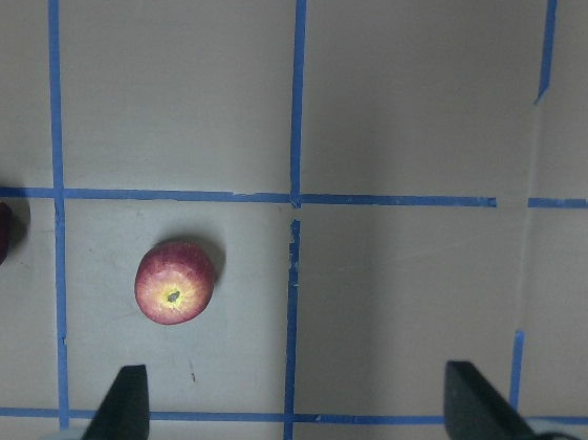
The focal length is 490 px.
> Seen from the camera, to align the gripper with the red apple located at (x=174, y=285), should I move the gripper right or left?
left
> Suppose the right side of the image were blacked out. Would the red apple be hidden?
no
